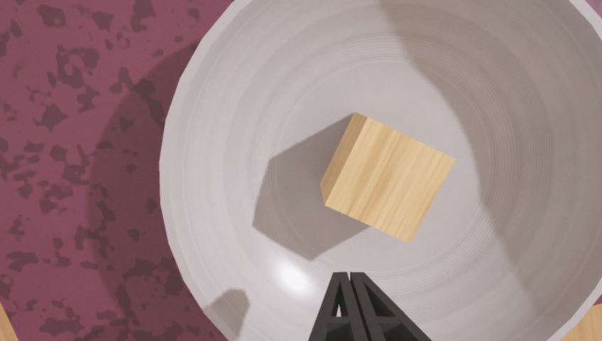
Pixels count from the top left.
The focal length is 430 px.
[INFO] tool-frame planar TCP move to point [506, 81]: right: 5.9 cm / up: 5.3 cm
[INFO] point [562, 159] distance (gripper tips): 9.0 cm
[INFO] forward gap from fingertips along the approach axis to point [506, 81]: 4.5 cm
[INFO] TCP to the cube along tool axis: 2.1 cm
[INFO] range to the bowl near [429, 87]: 15.7 cm
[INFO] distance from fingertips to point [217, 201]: 5.7 cm
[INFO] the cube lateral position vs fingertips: right: 1.3 cm
